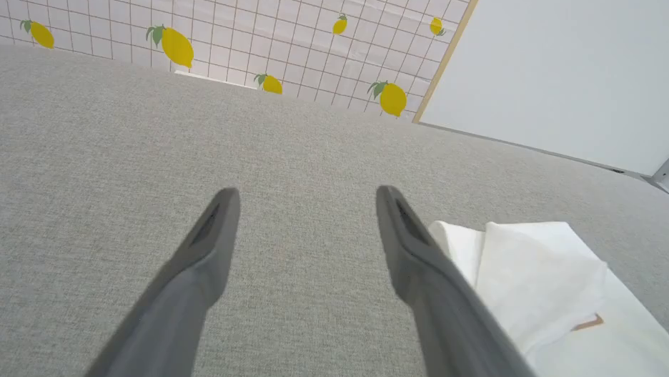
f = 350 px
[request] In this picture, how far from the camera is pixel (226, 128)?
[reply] 13.1 in
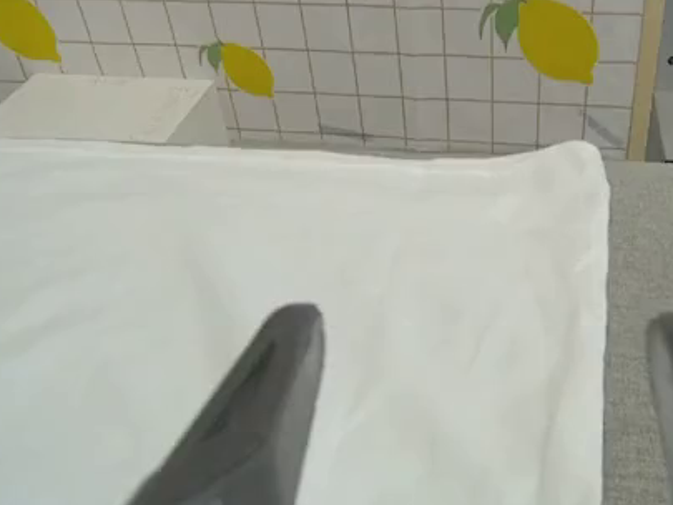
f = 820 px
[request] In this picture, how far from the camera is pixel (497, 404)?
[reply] 9.2 in
